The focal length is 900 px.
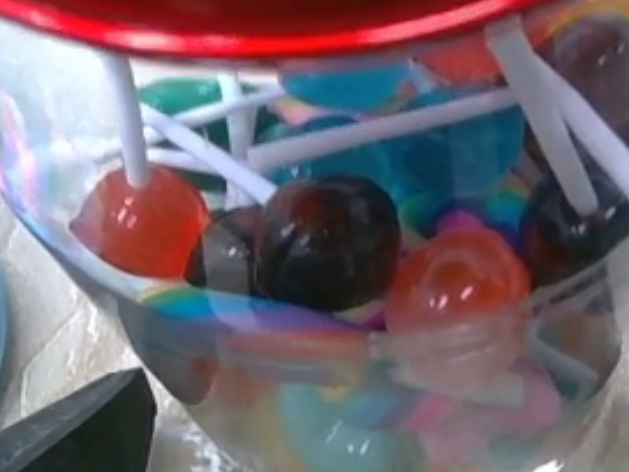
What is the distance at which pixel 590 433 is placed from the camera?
0.151m

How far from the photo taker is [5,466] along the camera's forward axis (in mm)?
107

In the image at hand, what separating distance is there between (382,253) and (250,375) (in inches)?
0.94

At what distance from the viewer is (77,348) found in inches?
6.85

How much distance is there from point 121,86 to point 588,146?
1.49 inches

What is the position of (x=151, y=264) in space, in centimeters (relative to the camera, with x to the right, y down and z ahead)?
(-1.4, 0.3, 8.2)

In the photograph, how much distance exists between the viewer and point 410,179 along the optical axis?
7.3cm

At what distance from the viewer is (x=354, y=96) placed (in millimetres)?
69

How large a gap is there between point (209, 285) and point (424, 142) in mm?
23

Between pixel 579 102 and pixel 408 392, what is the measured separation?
35 millimetres

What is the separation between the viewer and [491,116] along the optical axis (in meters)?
0.070

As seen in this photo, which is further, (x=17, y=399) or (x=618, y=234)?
(x=17, y=399)

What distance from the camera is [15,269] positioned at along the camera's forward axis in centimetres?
18.5

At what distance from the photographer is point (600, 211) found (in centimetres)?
7.6

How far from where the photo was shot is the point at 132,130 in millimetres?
75

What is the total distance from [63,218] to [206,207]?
0.049ft

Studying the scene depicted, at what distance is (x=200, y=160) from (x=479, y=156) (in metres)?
0.023

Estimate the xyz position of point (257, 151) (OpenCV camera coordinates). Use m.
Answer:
(-0.004, -0.007, 0.074)

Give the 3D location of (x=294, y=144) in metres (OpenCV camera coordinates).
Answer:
(-0.001, -0.007, 0.073)
